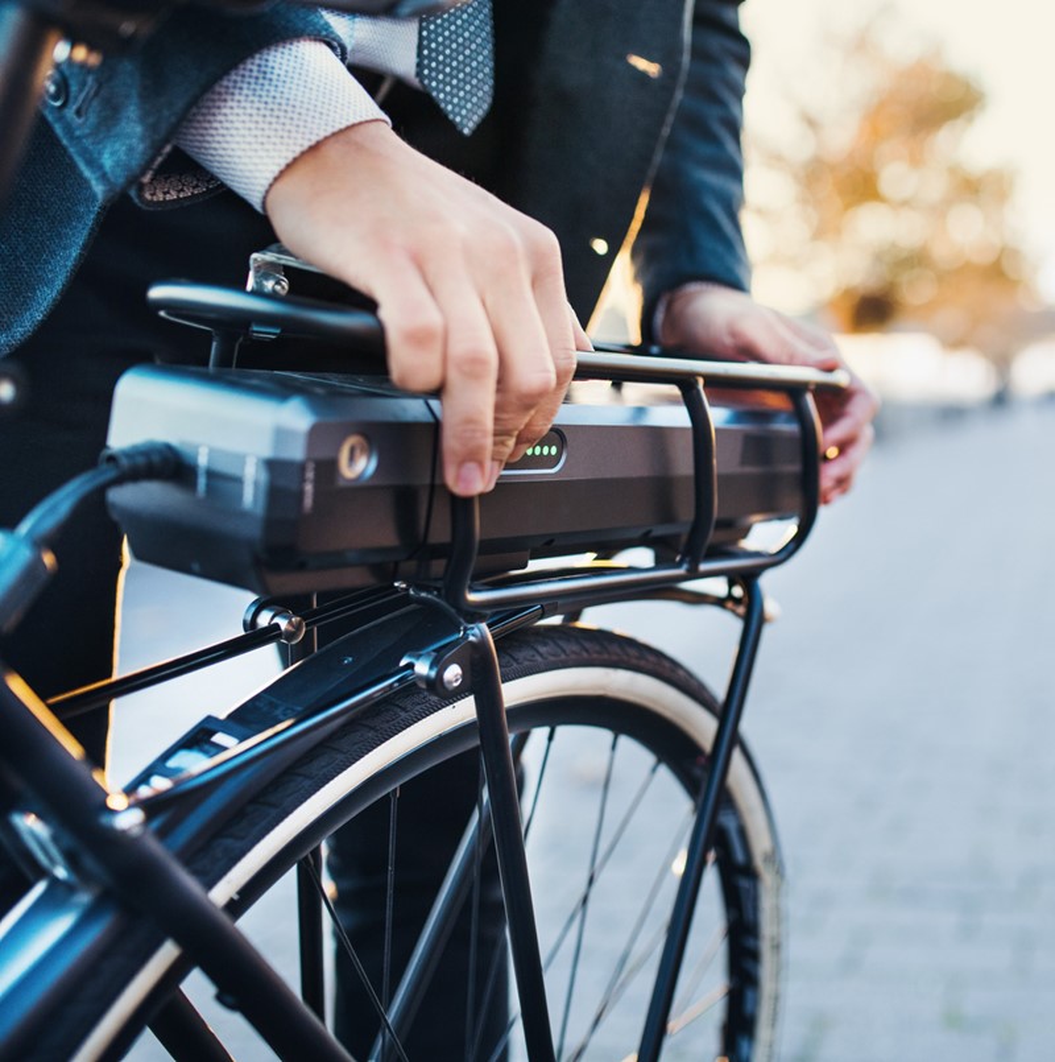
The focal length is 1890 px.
<question>how far the bicycle tire at pixel [445, 726] from the cable connector at pixel [143, 461]
I need it in centimeters. Digits only.</question>
<answer>21</answer>
<question>Which is farther out, the cable connector at pixel [143, 461] or the bicycle tire?</question>
<answer>bicycle tire</answer>
<question>The bicycle battery pack: less than 50cm from camera?</question>
<answer>No.</answer>
